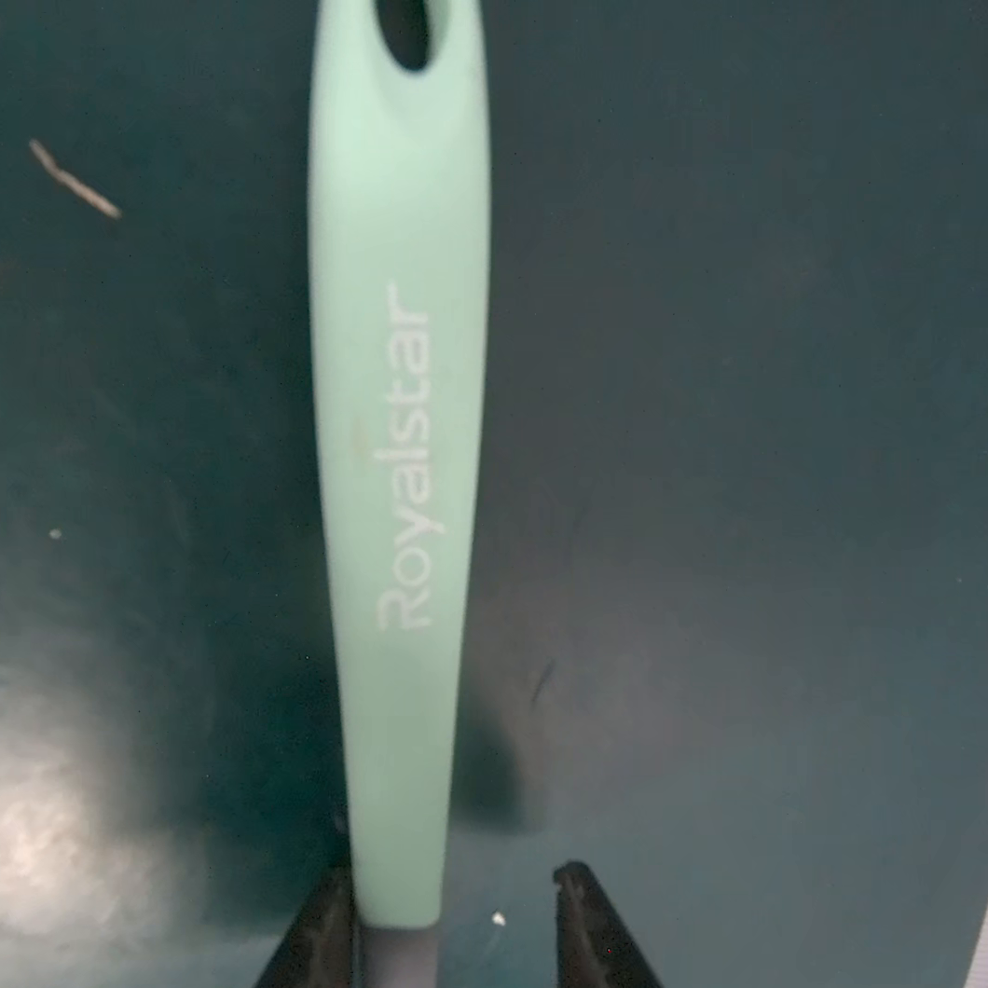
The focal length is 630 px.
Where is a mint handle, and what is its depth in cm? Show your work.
Location: (401, 436)
Endpoints: (399, 64), (399, 929)
Apparent span = 929 − 64 = 865 px
True span ≈ 9.3 cm
Distance = focal length × true span ÷ apparent span = 630 × 9.3 ÷ 865 = 6.8 cm
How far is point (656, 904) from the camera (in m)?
0.12
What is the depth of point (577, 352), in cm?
8.3
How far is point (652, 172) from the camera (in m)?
0.08
